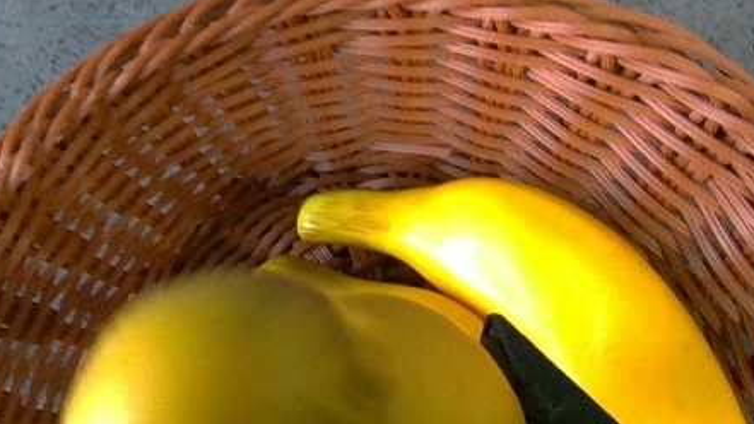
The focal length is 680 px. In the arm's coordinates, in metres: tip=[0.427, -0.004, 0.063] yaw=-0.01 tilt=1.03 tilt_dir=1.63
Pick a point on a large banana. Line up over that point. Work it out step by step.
Large banana: at (517, 253)
Going straight down, the gripper lands at: (359, 338)
Gap right in the image ≈ 0.037 m
Gap up in the image ≈ 0.035 m
Image right, in the arm's axes = (cos(yaw), sin(yaw)) = (cos(-0.01), sin(-0.01)) = (1.000, -0.010)
Image up, in the arm's axes = (-sin(yaw), cos(yaw)) = (0.010, 1.000)
Move = gap right · image right + gap up · image up = 0.037 · (1.000, -0.010) + 0.035 · (0.010, 1.000) = (0.037, 0.035) m
Goal = tip + move = (0.427, -0.004) + (0.037, 0.035) = (0.464, 0.031) m
Distance to move = √(0.037² + 0.035²) = 0.051 m
Lined up before moving (within 0.02 m)? 0.051 ≥ 0.02, so no
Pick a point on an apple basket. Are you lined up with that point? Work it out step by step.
Apple basket: at (171, 156)
Going straight down, the gripper lands at: (359, 338)
Gap right in the image ≈ -0.053 m
Gap up in the image ≈ 0.071 m
Image right, in the arm's axes = (cos(yaw), sin(yaw)) = (cos(-0.01), sin(-0.01)) = (1.000, -0.010)
Image up, in the arm's axes = (-sin(yaw), cos(yaw)) = (0.010, 1.000)
Move = gap right · image right + gap up · image up = -0.053 · (1.000, -0.010) + 0.071 · (0.010, 1.000) = (-0.052, 0.072) m
Goal = tip + move = (0.427, -0.004) + (-0.052, 0.072) = (0.375, 0.068) m
Distance to move = √((-0.052)² + 0.072²) = 0.089 m
Lined up (within 0.02 m)? 0.089 ≥ 0.02, so no
